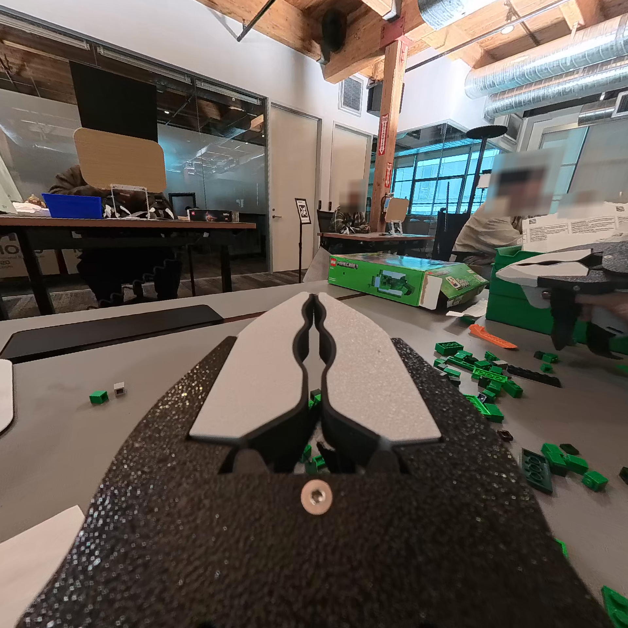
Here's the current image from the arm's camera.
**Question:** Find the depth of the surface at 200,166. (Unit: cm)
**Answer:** About 340.5 cm

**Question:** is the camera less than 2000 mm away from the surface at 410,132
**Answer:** No

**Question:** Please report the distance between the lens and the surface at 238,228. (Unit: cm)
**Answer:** About 176.0 cm

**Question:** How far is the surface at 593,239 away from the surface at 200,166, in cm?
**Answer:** About 395.9 cm

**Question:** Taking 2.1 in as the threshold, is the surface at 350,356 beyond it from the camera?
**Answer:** Yes

